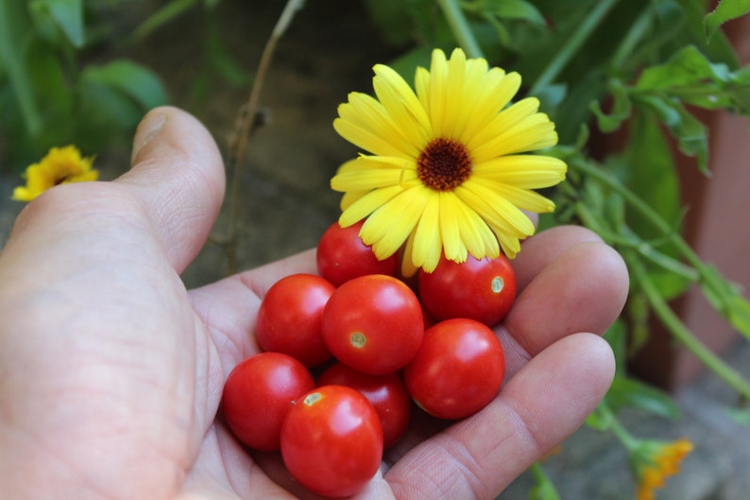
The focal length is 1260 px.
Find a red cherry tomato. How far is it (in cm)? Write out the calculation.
Location: (332, 441)
Opposite edges: (329, 386), (335, 496)
Size in the image = sqrt((335 - 329)^2 + (496 - 386)^2) = 110 px
Real size ≈ 2.2 cm
Distance = focal length * real size / size in the image = 1260 * 2.2 / 110 = 25.2 cm
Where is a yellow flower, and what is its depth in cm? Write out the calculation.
Location: (446, 163)
Opposite edges: (331, 185), (555, 140)
Size in the image = sqrt((555 - 331)^2 + (185 - 140)^2) = 228 px
Real size ≈ 5.1 cm
Distance = focal length * real size / size in the image = 1260 * 5.1 / 228 = 28.2 cm
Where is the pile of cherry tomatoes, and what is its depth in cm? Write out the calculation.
Location: (366, 359)
Opposite edges: (233, 433), (511, 274)
Size in the image = sqrt((511 - 233)^2 + (433 - 274)^2) = 320 px
Real size ≈ 6.8 cm
Distance = focal length * real size / size in the image = 1260 * 6.8 / 320 = 26.8 cm
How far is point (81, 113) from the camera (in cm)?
38.4
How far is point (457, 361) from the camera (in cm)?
26.5
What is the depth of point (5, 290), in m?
0.251
